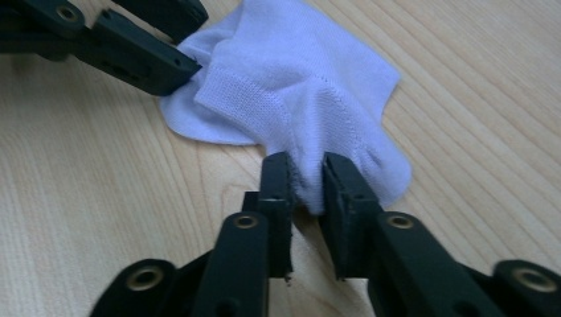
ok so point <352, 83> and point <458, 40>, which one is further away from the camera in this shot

point <458, 40>

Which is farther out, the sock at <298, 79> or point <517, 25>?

point <517, 25>

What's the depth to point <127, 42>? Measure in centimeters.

10.3

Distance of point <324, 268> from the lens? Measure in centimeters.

10.2

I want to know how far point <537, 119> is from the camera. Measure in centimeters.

12.9

